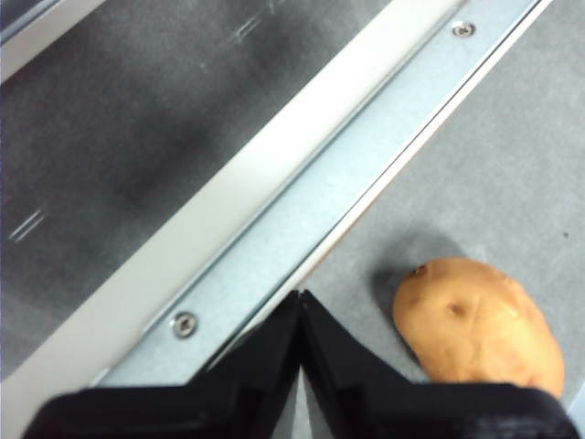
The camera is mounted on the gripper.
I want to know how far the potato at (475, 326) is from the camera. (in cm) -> 19.4 cm
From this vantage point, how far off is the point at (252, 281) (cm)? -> 10.8 cm
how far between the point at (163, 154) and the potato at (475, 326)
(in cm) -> 17.4 cm
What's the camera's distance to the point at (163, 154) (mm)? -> 212 mm
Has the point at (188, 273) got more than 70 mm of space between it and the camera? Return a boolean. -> True
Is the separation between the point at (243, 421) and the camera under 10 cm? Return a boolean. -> True
